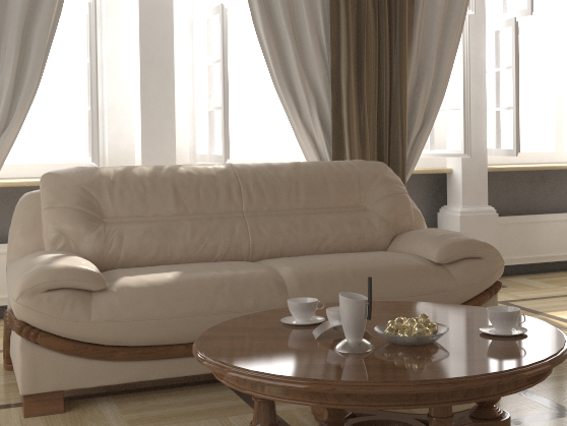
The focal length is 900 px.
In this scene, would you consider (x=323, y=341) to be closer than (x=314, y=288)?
Yes

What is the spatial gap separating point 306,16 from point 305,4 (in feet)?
0.23

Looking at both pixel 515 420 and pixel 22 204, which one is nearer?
pixel 515 420

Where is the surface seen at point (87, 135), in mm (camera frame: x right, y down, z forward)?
(-1185, -472, 5543)

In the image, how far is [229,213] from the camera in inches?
167

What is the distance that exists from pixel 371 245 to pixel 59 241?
1462 millimetres

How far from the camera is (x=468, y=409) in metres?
3.07

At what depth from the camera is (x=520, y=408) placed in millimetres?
3342

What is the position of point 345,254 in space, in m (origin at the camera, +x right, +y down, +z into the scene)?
(0.29, 0.19, 4.13)

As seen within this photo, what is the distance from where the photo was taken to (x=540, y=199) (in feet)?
21.6

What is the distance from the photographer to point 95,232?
3.96m

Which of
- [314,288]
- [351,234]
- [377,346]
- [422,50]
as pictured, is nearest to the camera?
[377,346]

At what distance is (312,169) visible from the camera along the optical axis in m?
4.50

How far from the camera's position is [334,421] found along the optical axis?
2.99 m

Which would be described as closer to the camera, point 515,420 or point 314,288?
point 515,420

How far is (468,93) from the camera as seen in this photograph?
5.69m

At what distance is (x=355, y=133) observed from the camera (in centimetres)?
513

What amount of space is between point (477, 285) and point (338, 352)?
5.07 ft

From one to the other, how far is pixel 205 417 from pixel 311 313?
2.13ft

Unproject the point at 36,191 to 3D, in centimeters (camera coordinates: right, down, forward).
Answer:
(-114, -10, 424)

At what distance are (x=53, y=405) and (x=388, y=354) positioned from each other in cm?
149

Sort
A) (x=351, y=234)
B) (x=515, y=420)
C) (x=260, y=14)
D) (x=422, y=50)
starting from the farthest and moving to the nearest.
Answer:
(x=422, y=50) > (x=260, y=14) > (x=351, y=234) > (x=515, y=420)

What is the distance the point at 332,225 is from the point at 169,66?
1.57 metres
